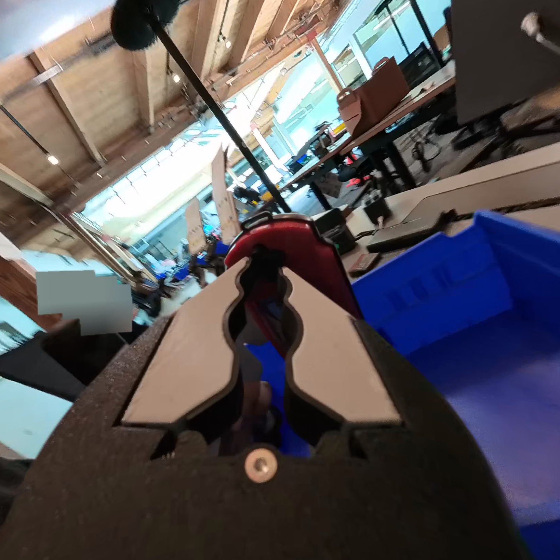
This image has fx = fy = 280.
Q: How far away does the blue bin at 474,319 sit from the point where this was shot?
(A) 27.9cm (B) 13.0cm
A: A
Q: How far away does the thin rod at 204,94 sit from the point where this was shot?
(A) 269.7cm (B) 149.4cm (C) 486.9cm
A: B
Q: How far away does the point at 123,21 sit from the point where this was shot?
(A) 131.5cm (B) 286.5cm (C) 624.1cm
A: A
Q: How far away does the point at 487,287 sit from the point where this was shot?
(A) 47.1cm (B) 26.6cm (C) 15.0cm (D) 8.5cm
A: B
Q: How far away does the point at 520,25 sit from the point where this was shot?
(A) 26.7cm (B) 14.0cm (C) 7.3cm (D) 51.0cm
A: A
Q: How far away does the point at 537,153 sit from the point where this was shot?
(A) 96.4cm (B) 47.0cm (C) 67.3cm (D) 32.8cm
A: B
